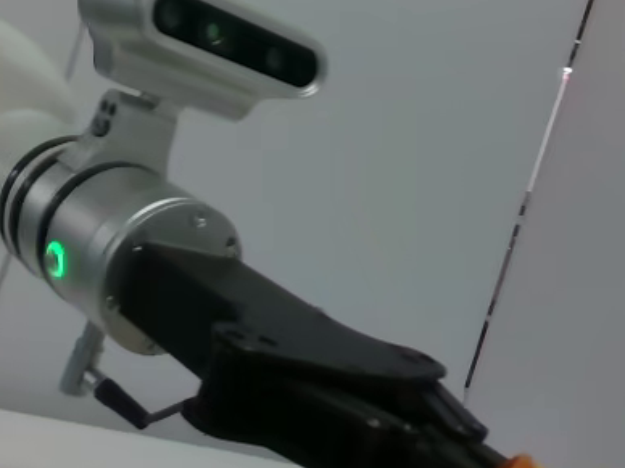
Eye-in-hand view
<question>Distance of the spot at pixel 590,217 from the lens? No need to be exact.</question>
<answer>84 centimeters</answer>
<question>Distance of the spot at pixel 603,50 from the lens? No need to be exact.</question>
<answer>87 centimeters</answer>
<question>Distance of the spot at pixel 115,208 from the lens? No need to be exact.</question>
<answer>38 centimeters</answer>
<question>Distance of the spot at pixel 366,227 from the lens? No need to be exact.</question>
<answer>85 centimeters</answer>
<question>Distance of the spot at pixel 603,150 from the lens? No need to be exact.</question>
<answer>85 centimeters</answer>
